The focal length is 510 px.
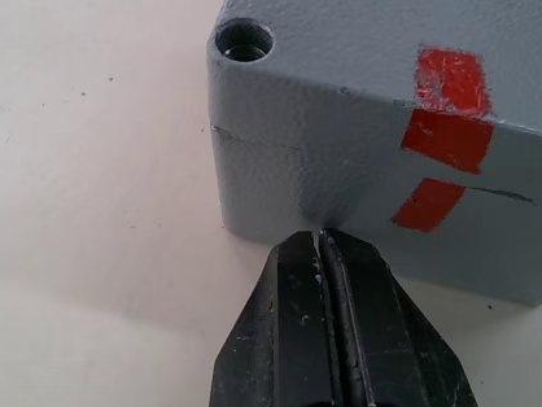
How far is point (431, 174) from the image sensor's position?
73mm

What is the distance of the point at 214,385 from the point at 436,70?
48mm

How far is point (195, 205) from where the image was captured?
0.115 metres

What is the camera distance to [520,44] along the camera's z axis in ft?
0.229

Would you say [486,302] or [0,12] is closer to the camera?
[486,302]

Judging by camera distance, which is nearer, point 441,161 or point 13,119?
point 441,161

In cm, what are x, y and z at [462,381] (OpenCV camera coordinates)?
(2.3, 2.2, 6.2)

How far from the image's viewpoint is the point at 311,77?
6.1cm

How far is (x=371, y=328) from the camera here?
6.5 centimetres

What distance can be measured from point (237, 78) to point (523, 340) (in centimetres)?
8.2

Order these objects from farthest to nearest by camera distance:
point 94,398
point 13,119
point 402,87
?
point 13,119, point 94,398, point 402,87

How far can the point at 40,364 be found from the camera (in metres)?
0.098

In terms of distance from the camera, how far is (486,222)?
80 mm

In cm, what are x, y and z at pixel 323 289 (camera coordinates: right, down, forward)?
(0.7, 1.2, 7.2)

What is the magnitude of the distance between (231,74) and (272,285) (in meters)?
0.029

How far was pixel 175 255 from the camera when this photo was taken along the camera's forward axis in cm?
10.9

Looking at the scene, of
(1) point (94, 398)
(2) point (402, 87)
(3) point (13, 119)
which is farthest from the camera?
(3) point (13, 119)

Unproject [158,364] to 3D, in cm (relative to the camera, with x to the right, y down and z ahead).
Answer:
(-2.2, 3.2, 9.9)

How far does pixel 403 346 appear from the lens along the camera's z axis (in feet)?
0.208

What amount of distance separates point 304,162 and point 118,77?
76 mm

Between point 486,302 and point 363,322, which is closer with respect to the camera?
point 363,322

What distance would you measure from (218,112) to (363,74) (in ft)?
0.067
